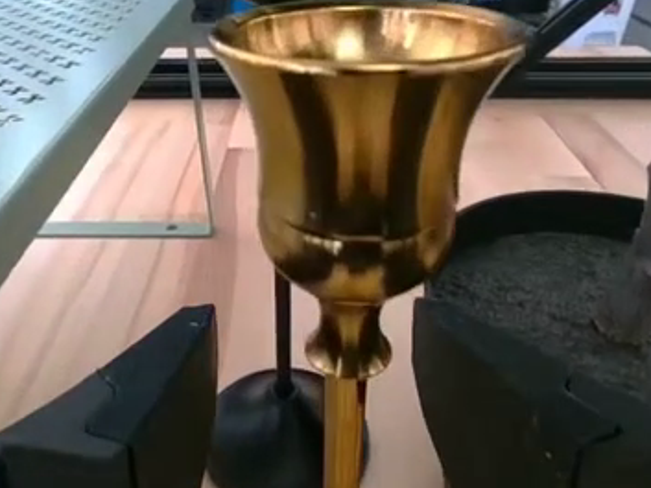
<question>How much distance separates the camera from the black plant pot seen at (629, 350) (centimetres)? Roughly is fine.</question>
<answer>That's 18 centimetres.</answer>
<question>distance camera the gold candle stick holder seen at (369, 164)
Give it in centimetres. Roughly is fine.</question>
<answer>I'd say 8 centimetres.</answer>
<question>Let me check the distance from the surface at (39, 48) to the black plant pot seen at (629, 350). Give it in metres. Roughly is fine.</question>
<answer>Roughly 0.21 metres in a straight line.</answer>
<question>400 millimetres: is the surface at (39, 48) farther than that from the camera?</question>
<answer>no</answer>
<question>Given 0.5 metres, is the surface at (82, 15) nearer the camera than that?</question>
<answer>yes</answer>
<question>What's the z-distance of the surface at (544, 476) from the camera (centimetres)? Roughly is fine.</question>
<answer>It's roughly 7 centimetres from the lens.</answer>
